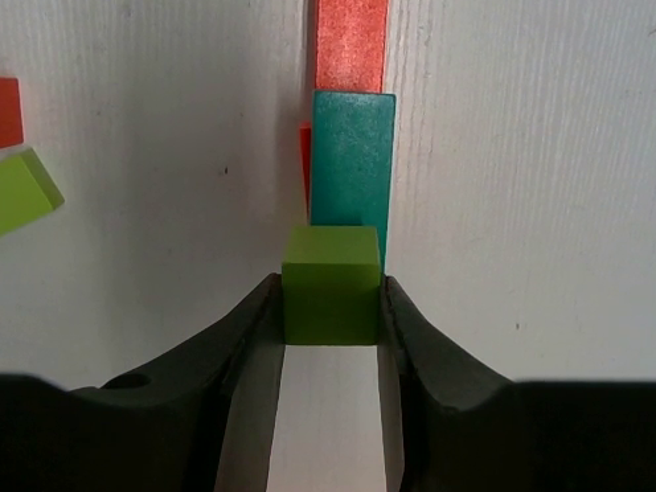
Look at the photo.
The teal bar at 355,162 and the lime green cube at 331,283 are 4.6 centimetres apart.
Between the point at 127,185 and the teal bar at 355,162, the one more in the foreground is the teal bar at 355,162.
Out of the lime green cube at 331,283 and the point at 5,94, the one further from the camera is the point at 5,94.
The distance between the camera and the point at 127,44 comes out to 19.9 centimetres.
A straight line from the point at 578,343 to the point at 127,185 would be 22.8 centimetres long.
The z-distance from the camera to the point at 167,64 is 20.3 centimetres.
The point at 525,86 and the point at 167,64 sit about 14.9 centimetres from each other.
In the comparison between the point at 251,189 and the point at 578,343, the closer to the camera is the point at 251,189.
